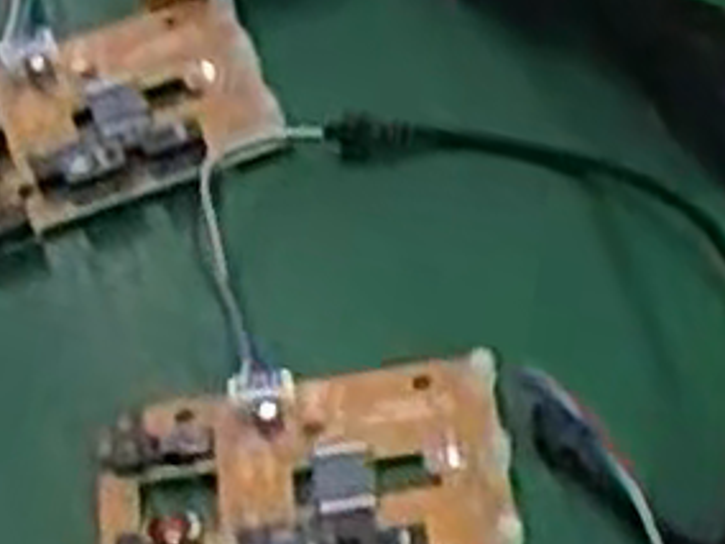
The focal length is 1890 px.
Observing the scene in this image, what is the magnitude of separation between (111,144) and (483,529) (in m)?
0.125

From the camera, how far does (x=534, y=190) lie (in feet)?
1.338

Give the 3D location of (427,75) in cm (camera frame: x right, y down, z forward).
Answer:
(1.5, -4.5, 43.1)

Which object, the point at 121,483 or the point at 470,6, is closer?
the point at 121,483

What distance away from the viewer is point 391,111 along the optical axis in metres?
0.415

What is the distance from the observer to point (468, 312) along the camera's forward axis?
1.353 feet

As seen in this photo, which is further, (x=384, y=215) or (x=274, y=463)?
(x=384, y=215)

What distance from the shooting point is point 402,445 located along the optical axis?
0.376 metres

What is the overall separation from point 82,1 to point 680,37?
147 mm

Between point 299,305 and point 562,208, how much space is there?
0.063m

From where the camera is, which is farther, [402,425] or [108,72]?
[108,72]

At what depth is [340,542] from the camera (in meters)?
0.361

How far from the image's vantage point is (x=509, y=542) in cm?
36.2

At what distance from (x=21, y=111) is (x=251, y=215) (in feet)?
0.183

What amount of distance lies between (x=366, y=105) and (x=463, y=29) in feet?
0.115

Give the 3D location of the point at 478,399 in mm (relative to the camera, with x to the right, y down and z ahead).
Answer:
(23, 25, 376)

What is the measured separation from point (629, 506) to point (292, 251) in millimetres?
100

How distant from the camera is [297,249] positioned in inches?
16.59

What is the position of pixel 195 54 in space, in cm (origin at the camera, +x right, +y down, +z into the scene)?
(-3.7, -4.9, 42.9)

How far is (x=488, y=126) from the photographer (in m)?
0.416

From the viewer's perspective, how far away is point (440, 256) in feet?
1.356
